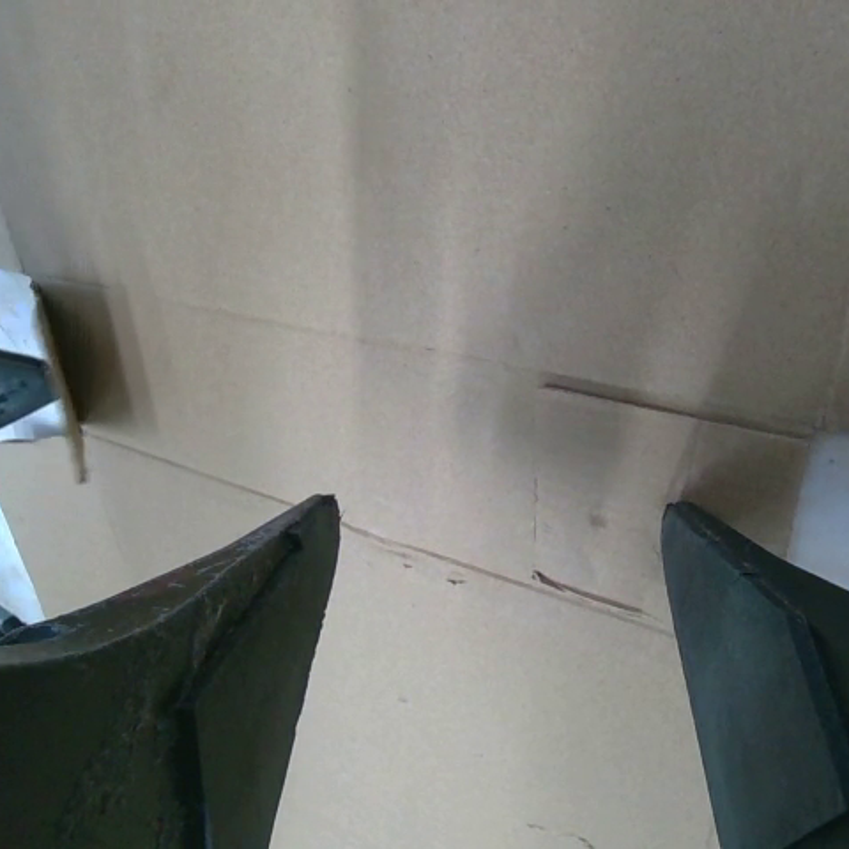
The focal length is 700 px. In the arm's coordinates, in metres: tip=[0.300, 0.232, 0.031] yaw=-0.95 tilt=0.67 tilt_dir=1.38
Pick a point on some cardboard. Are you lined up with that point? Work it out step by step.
Cardboard: pixel (481, 711)
Spot straight below the gripper: (537, 483)
Error right in the image ≈ -0.020 m
Error up in the image ≈ -0.089 m
Image right, in the arm's axes = (cos(yaw), sin(yaw)) = (cos(-0.95), sin(-0.95)) = (0.582, -0.813)
Image up, in the arm's axes = (-sin(yaw), cos(yaw)) = (0.813, 0.582)
Move = error right × image right + error up × image up = -0.020 × (0.582, -0.813) + (-0.089) × (0.813, 0.582) = (-0.084, -0.036) m
New position = tip + move = (0.300, 0.232) + (-0.084, -0.036) = (0.216, 0.196) m
Distance to move = √((-0.084)² + (-0.036)²) = 0.091 m
Lined up (within 0.02 m)? 0.091 ≥ 0.02, so no
